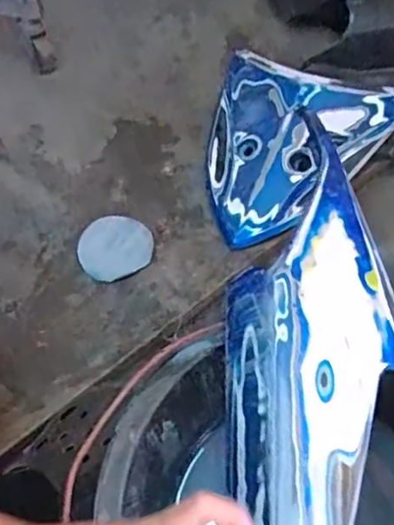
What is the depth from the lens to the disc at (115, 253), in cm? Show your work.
Edge pixels: (76, 249), (154, 249)
True size across the line of sight ~ 9.8 cm
Size in pixels = 154 - 76 = 78 px
Focal length ~ 590 px
Depth = focal length * true size / size in pixels = 590 * 9.8 / 78 = 74.1 cm
